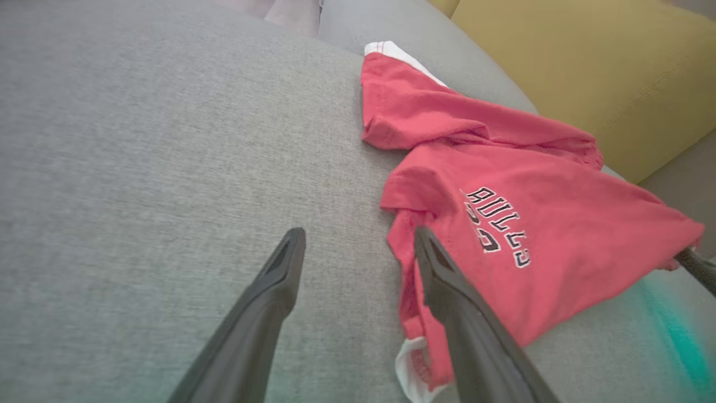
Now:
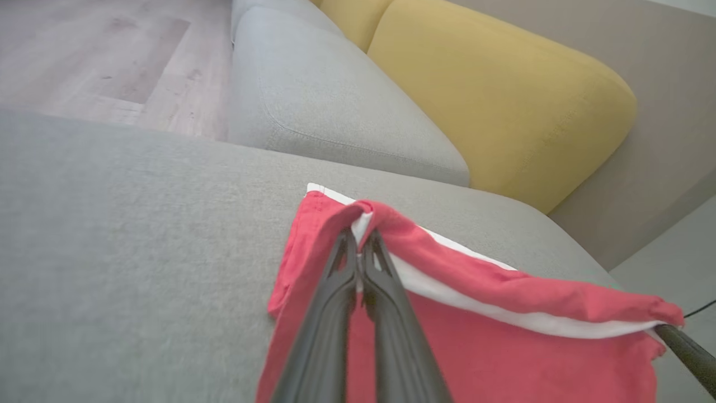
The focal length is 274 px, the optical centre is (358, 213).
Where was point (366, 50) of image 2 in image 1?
[449, 16]
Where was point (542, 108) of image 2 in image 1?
[637, 65]
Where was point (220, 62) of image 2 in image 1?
[307, 24]
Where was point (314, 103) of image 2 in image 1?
[399, 38]
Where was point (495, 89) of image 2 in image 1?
[587, 47]
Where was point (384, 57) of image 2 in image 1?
[468, 22]
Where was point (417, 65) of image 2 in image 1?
[502, 28]
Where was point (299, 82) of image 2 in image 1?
[387, 22]
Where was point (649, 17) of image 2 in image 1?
out of view
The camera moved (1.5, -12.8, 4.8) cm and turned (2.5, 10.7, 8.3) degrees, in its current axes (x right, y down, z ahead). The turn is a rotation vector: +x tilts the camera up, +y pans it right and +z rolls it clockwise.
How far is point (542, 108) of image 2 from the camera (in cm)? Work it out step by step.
Same point in image 1: (637, 65)
Lens distortion: too large to triangulate
Depth by eye: about 62.7 cm
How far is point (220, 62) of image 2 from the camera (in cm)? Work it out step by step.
Same point in image 1: (307, 24)
Lens distortion: small
With the camera's turn undone = (307, 24) rotated by (-2.5, -10.7, -8.3) degrees = (226, 43)
Disparity in y = 43 - 62 = -19 px
Pixels from centre = 43 - 213 = -170 px
Depth = (focal length * move down - pixels from centre * move ahead) / disparity = (274 * (-12.8) - (-170) * 4.8) / (-19) = (-3507.2 - (-816)) / (-19) = -2691.2 / (-19) = 141.6 cm
